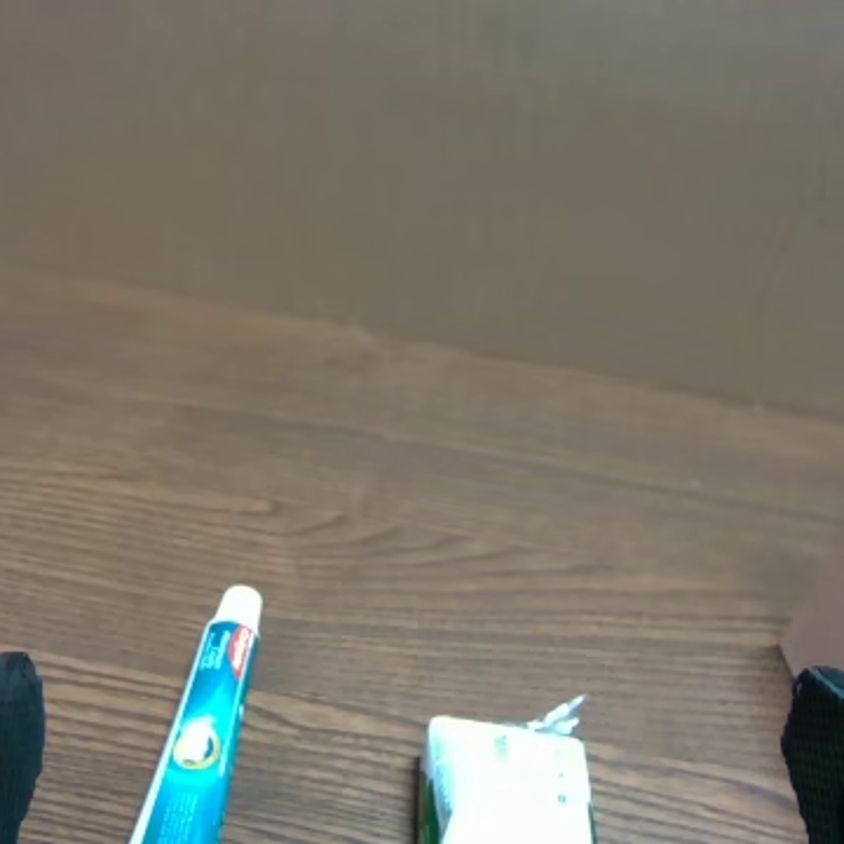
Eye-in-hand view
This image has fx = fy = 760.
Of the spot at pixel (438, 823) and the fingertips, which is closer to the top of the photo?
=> the fingertips
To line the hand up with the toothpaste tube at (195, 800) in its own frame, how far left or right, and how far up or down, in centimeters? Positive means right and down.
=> [-7, 14]
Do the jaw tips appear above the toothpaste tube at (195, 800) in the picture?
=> yes
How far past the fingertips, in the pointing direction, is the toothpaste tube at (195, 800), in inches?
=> 4
